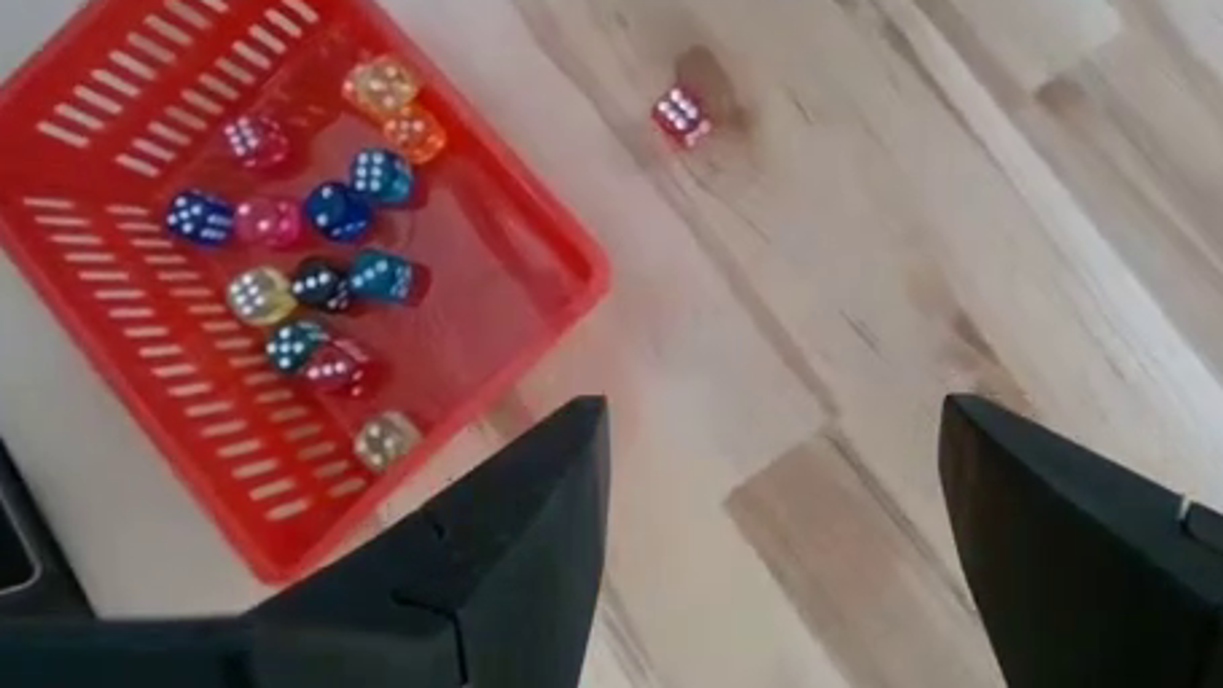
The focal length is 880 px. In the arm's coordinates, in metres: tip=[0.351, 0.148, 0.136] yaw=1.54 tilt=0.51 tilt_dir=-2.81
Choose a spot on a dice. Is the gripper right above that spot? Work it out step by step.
Dice: at (200, 213)
Going straight down, the gripper lands at: (841, 396)
Error right in the image ≈ -0.191 m
Error up in the image ≈ 0.054 m
Image right, in the arm's axes = (cos(yaw), sin(yaw)) = (cos(1.54), sin(1.54)) = (0.031, 1.000)
Image up, in the arm's axes = (-sin(yaw), cos(yaw)) = (-1.000, 0.031)
Move = error right · image right + error up · image up = -0.191 · (0.031, 1.000) + 0.054 · (-1.000, 0.031) = (-0.060, -0.189) m
Goal = tip + move = (0.351, 0.148) + (-0.060, -0.189) = (0.291, -0.041) m
Distance to move = √((-0.060)² + (-0.189)²) = 0.198 m
Lined up (within 0.02 m)? 0.198 ≥ 0.02, so no
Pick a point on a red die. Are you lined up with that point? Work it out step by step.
Red die: at (678, 114)
Going straight down, the gripper lands at: (841, 396)
Error right in the image ≈ -0.045 m
Error up in the image ≈ 0.081 m
Image right, in the arm's axes = (cos(yaw), sin(yaw)) = (cos(1.54), sin(1.54)) = (0.031, 1.000)
Image up, in the arm's axes = (-sin(yaw), cos(yaw)) = (-1.000, 0.031)
Move = error right · image right + error up · image up = -0.045 · (0.031, 1.000) + 0.081 · (-1.000, 0.031) = (-0.082, -0.042) m
Goal = tip + move = (0.351, 0.148) + (-0.082, -0.042) = (0.269, 0.106) m
Distance to move = √((-0.082)² + (-0.042)²) = 0.092 m
Lined up (within 0.02 m)? 0.092 ≥ 0.02, so no
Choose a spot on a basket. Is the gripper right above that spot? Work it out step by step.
Basket: at (232, 25)
Going straight down, the gripper lands at: (841, 396)
Error right in the image ≈ -0.174 m
Error up in the image ≈ 0.109 m
Image right, in the arm's axes = (cos(yaw), sin(yaw)) = (cos(1.54), sin(1.54)) = (0.031, 1.000)
Image up, in the arm's axes = (-sin(yaw), cos(yaw)) = (-1.000, 0.031)
Move = error right · image right + error up · image up = -0.174 · (0.031, 1.000) + 0.109 · (-1.000, 0.031) = (-0.114, -0.171) m
Goal = tip + move = (0.351, 0.148) + (-0.114, -0.171) = (0.237, -0.023) m
Distance to move = √((-0.114)² + (-0.171)²) = 0.206 m
Lined up (within 0.02 m)? 0.206 ≥ 0.02, so no
